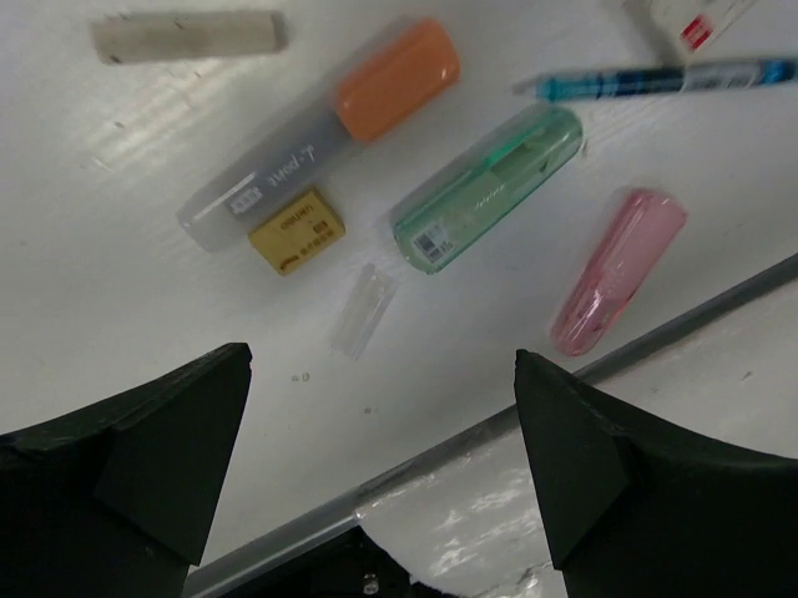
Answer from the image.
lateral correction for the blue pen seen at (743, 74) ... right
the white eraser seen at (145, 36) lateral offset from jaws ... left 7.2 centimetres
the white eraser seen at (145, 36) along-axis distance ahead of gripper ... 7.3 centimetres
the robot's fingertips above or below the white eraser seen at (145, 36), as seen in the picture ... below
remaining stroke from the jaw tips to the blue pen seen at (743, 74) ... 10.5 centimetres
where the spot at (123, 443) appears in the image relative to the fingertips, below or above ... below
